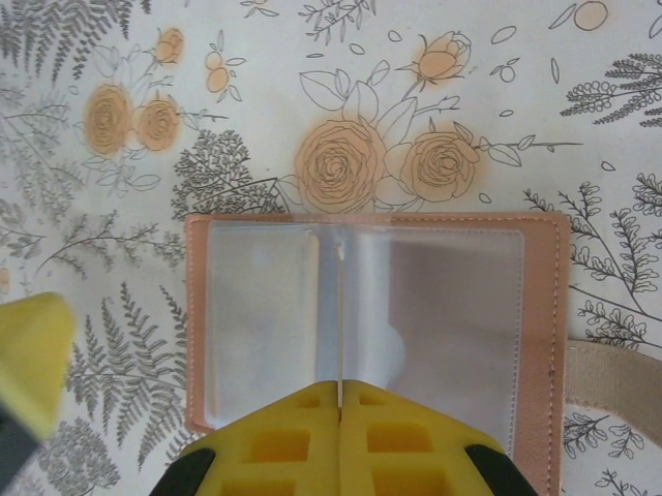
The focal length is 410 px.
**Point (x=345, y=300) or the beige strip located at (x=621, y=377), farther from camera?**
Point (x=345, y=300).

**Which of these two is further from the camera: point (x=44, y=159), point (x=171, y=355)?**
Point (x=44, y=159).

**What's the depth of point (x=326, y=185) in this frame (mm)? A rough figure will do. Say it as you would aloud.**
One hundred sixty-eight millimetres.

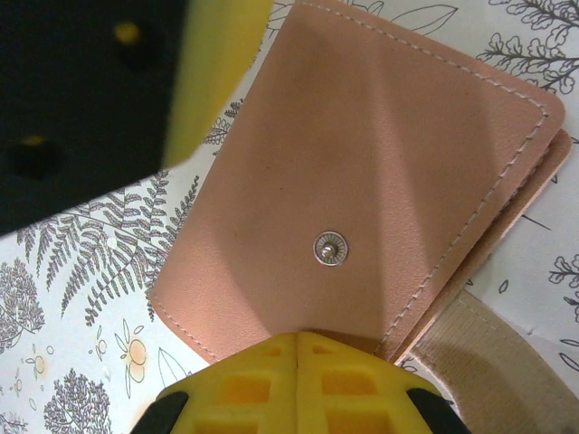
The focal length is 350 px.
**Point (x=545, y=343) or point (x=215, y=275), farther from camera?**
Point (x=215, y=275).

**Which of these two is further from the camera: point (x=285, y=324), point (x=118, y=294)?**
Point (x=118, y=294).

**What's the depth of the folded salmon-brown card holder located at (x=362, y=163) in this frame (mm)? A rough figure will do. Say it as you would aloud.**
Eighty-five millimetres.

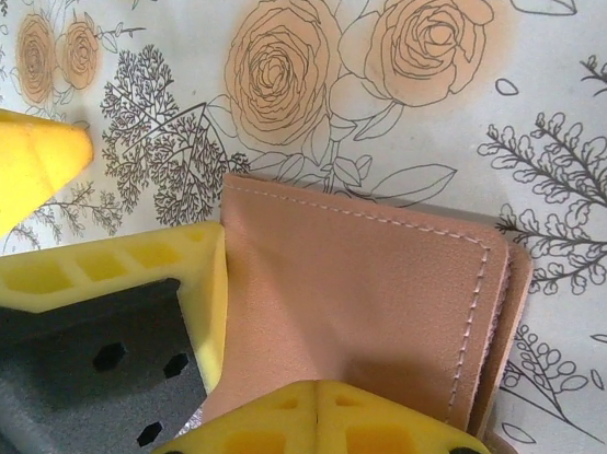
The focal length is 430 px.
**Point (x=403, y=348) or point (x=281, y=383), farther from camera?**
Point (x=281, y=383).

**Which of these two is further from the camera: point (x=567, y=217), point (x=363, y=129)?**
Point (x=363, y=129).

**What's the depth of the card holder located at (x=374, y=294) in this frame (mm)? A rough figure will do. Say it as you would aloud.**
Ninety-five millimetres.

